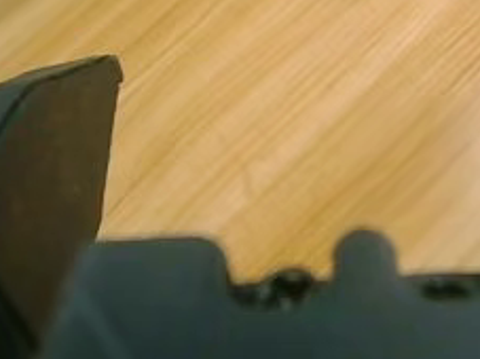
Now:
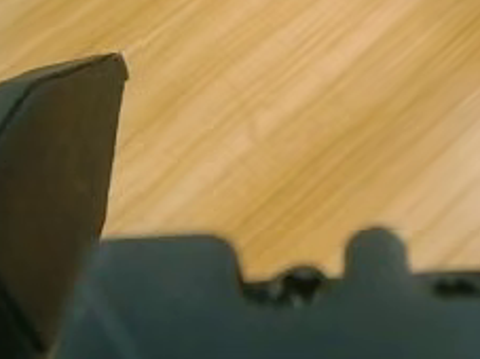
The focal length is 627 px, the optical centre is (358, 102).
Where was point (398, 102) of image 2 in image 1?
[404, 149]
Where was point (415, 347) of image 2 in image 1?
on the gripper
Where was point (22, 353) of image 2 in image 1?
on the gripper
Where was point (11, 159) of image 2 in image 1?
on the gripper
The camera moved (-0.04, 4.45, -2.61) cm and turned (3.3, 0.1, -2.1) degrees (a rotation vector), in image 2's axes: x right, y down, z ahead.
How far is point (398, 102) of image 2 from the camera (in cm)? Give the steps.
Same point in image 1: (404, 149)
Lens distortion: small
Without the rotation = (404, 149) rotated by (-3.3, -0.1, 2.1) degrees = (401, 187)
Disparity in y = 187 - 102 = 85 px
Pixels from centre = 187 - 102 = 85 px
Depth = (focal length · move down - pixels from centre · move ahead) / disparity = (627 · 4.45 - 85 · (-2.61)) / 85 = (2790.15 - (-221.85)) / 85 = 3012 / 85 = 35.4 cm
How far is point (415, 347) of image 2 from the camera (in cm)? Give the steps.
Same point in image 1: it moves with the camera, so can't triangulate
Estimated depth ≈ 4.8 cm
